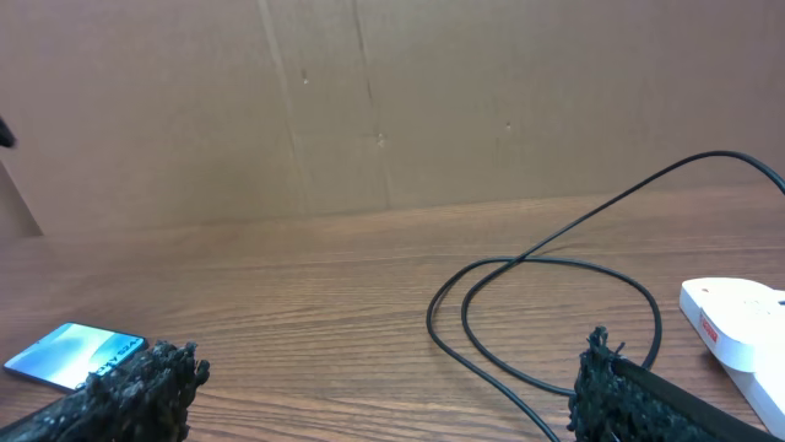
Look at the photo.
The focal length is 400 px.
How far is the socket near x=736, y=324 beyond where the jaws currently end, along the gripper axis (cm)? Roughly 13.8 centimeters.
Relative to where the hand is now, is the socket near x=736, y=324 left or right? Right, no doubt.
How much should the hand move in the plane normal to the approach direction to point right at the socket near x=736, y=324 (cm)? Move the gripper 22.8 centimeters to the right and 10.0 centimeters down.
